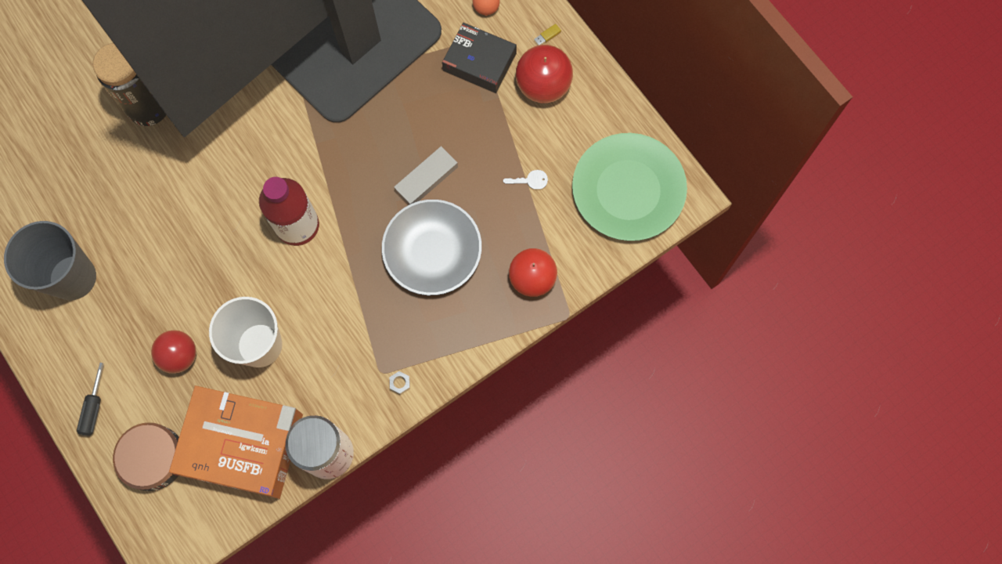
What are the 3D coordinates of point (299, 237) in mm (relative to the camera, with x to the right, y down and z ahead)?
(-272, -60, 1443)

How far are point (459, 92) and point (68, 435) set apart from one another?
70.4 cm

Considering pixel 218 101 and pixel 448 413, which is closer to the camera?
pixel 218 101

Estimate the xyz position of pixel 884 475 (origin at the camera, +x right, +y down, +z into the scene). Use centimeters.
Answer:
(73.1, 36.8, 204.2)

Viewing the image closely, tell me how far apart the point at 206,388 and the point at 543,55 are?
2.067ft

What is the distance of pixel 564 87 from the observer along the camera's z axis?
1.479m

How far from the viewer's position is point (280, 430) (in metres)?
1.349

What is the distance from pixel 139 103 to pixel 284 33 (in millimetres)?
234

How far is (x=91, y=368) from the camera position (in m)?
1.429

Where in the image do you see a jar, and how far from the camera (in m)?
[126,87], 1.403 m

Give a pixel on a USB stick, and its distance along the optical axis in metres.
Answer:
(548, 34), 1.545 metres

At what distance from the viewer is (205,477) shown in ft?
4.377

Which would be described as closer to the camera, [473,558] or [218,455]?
[218,455]

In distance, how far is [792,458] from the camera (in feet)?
6.731

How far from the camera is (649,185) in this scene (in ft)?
4.881

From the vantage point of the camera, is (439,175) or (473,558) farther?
(473,558)

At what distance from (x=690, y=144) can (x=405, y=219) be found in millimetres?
573

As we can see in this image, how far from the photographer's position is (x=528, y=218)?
147.8cm

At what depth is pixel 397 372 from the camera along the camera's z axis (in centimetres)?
141.1
